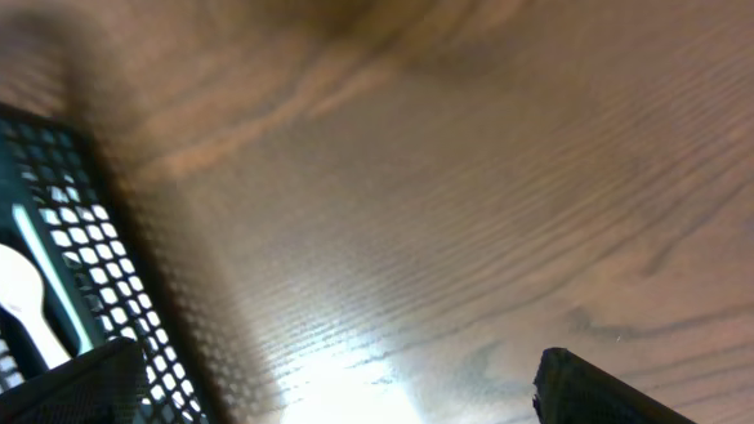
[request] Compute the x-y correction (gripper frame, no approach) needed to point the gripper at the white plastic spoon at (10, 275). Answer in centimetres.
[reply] It's 21.9 cm left and 7.5 cm down.
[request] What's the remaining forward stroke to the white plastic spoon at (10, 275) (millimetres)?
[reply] Around 163 mm forward.
